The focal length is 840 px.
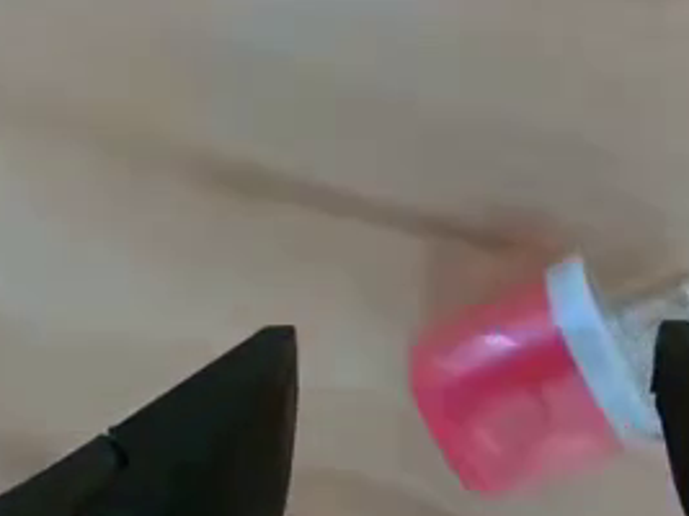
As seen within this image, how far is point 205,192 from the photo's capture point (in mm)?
161

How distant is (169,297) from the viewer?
0.563 feet

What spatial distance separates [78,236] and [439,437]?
0.264 ft

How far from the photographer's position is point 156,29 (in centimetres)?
15.0

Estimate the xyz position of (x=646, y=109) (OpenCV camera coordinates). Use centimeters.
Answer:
(5.3, -2.6, 14.3)

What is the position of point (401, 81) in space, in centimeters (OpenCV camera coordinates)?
(1.0, -3.1, 14.7)

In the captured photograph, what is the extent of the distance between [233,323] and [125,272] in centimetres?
2.3

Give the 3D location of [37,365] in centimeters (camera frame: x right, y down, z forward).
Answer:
(-6.4, 2.2, 18.3)

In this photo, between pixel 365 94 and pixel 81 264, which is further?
pixel 81 264

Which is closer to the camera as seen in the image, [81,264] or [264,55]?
[264,55]

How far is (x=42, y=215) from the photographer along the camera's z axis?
0.551 feet

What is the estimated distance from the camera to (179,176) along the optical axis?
0.160 metres

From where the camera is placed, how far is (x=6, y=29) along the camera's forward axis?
0.503 ft

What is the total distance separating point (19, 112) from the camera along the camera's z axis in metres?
0.160

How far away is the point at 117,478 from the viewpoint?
2.71 inches

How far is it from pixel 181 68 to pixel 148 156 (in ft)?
0.060

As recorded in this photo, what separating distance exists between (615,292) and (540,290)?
27 mm

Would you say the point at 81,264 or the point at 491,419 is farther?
the point at 81,264

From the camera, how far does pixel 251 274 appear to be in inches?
6.57

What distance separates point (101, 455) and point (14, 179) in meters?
0.106

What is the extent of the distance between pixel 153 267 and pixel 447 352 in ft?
0.207
